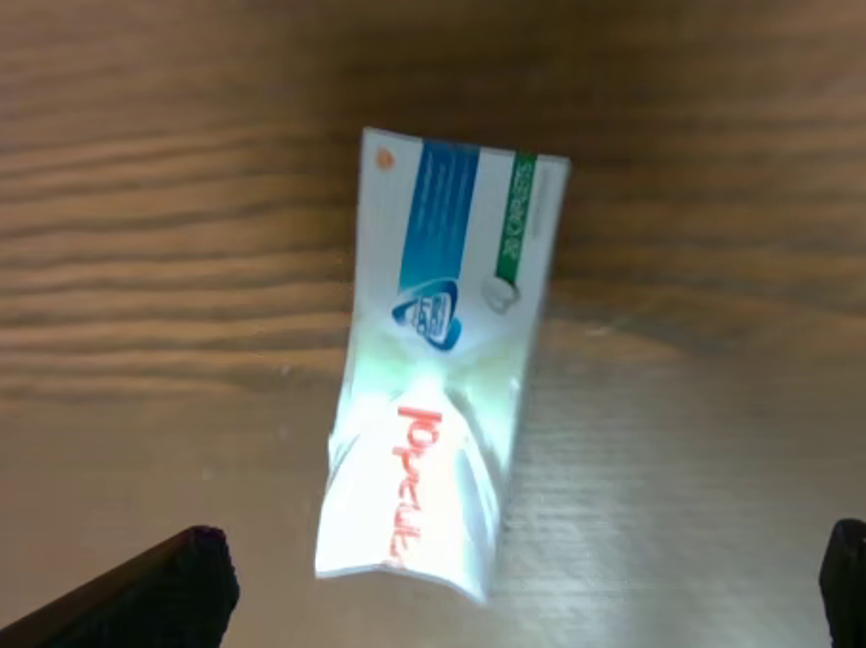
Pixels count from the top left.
will need to grip the packet, how wide is it
Reply in plain English.
Answer: I'd put it at 4.4 centimeters.
Depth of the packet from the viewer? Reply in plain English.
Answer: It's roughly 15.1 centimeters from the lens.
In the real world, how long is the packet? Reply in plain English.
Answer: 11.1 centimeters end to end.
